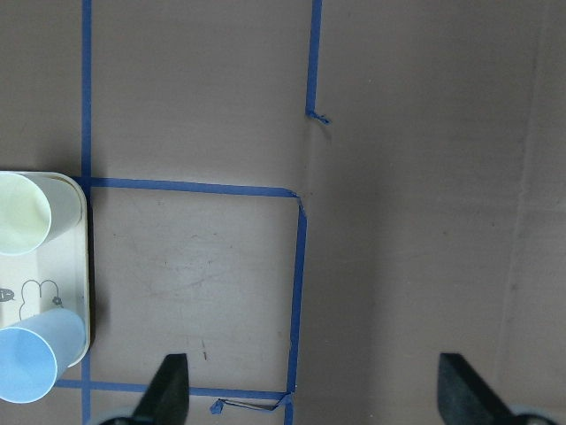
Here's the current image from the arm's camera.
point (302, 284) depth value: 46.4 centimetres
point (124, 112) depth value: 43.9 centimetres
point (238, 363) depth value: 47.6 centimetres
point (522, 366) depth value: 47.9 centimetres
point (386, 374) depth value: 47.9 centimetres
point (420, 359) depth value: 47.7 centimetres
